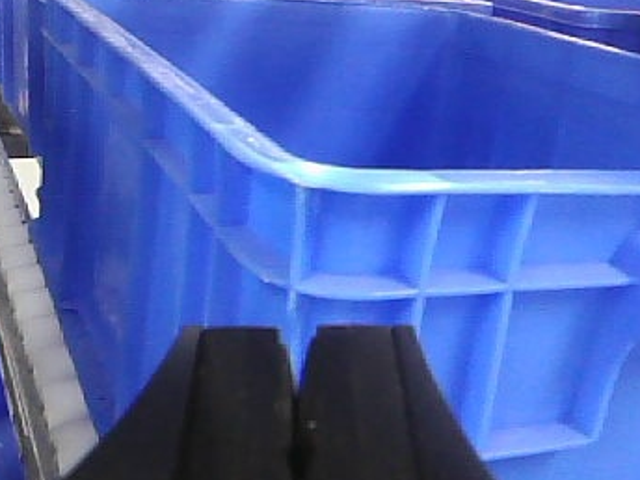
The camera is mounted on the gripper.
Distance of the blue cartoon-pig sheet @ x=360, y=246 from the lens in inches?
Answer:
can't see any blue cartoon-pig sheet
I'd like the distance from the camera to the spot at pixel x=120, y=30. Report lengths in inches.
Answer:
14.9
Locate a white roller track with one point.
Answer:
x=13, y=280
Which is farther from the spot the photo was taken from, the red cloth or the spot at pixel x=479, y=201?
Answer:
not in the image
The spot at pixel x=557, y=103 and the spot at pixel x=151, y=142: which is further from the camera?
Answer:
spot at pixel x=557, y=103
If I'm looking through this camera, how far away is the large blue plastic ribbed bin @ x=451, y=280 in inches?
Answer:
9.1
